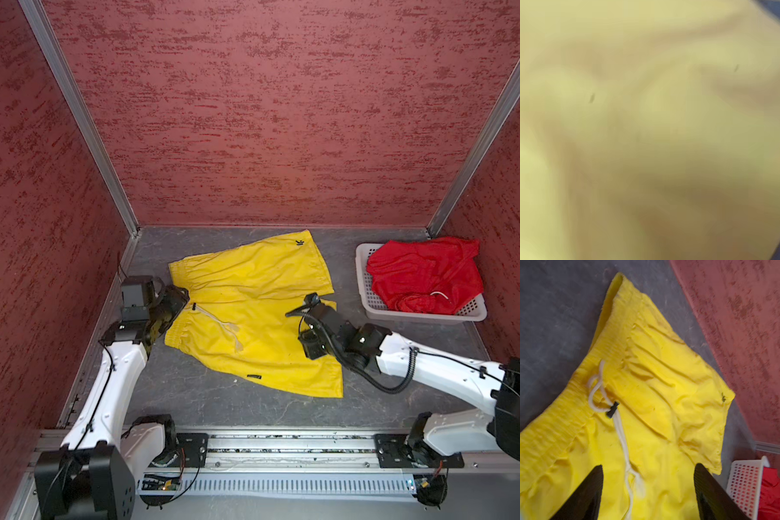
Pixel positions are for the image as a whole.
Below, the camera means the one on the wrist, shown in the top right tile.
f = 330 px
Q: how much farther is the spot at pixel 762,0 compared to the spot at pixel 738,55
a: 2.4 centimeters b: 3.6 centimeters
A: b
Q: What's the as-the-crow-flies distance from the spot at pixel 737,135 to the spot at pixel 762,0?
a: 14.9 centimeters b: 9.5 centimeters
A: b
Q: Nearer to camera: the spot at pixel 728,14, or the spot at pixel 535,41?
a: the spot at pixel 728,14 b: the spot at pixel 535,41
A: b
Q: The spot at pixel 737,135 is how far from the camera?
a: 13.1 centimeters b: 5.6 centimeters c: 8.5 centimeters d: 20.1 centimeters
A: d
